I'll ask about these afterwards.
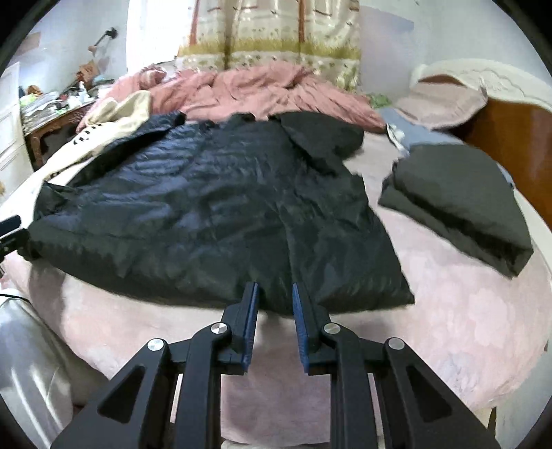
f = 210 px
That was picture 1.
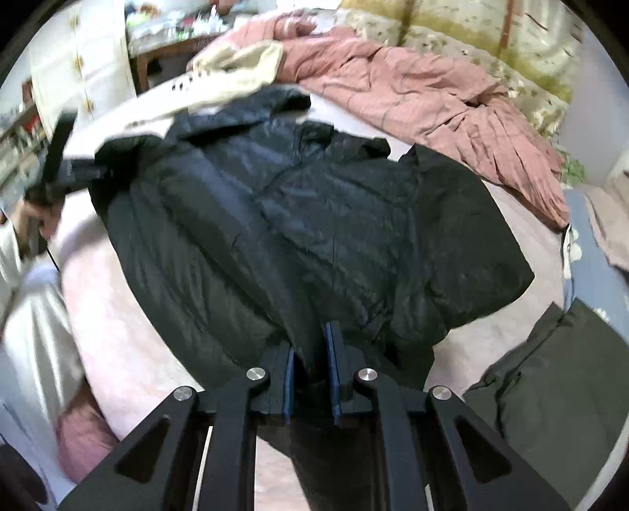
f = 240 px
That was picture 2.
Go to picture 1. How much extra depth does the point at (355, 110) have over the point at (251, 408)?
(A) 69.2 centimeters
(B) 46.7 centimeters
B
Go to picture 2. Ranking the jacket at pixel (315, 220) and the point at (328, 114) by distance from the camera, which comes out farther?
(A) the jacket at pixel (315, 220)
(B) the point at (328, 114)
B
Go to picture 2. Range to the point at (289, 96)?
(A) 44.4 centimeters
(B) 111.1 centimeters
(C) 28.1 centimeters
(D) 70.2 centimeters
A
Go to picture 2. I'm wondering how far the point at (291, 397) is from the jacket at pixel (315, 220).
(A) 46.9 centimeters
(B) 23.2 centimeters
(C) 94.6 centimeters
B
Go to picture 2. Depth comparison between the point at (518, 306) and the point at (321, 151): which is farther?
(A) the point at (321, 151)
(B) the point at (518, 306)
A
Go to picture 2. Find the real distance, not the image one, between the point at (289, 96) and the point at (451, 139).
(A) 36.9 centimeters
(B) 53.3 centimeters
A
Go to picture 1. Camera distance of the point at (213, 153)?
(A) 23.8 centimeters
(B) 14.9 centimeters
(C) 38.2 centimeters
C
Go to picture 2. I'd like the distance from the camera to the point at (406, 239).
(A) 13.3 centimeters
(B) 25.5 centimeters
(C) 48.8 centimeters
B
